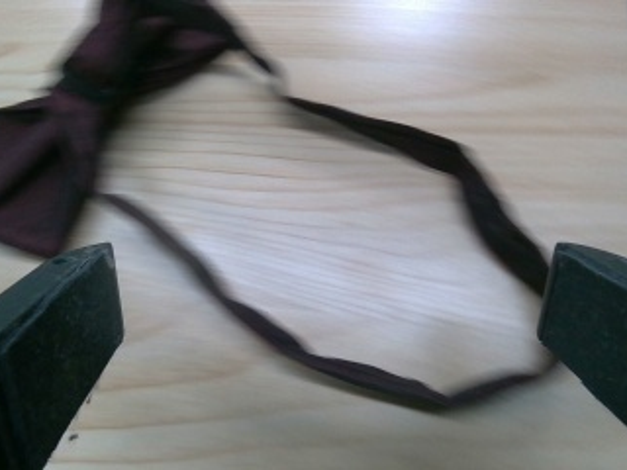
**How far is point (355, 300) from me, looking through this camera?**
Depth: 13.4 centimeters.

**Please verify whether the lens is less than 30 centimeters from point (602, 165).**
yes

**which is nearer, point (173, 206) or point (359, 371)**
Point (359, 371), by the look of it.

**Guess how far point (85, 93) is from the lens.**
14.7 centimeters or so.

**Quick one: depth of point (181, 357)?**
Looks like 13.1 centimeters.

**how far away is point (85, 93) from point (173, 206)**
My estimate is 5.1 centimeters.

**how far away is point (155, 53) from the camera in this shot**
16.2 centimeters, roughly.

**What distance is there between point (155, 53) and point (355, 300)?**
Estimated: 12.1 centimeters.

